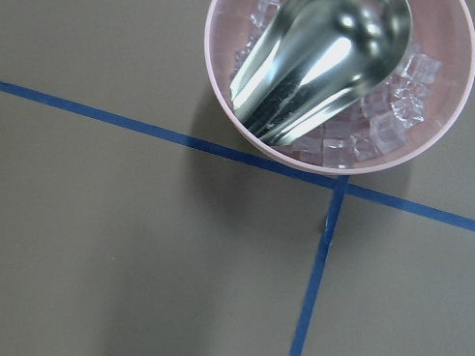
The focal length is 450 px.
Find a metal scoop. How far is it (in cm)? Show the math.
Pixel: (337, 38)
Endpoints: (281, 8), (381, 81)
Size in pixels = √((381 − 281)² + (81 − 8)²) = 124 px
Actual size ≈ 9.5 cm
Depth = focal length × actual size ÷ size in pixels = 450 × 9.5 ÷ 124 = 34.5 cm
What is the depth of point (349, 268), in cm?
40.2
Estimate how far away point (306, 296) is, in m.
0.399
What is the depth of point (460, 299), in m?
0.395
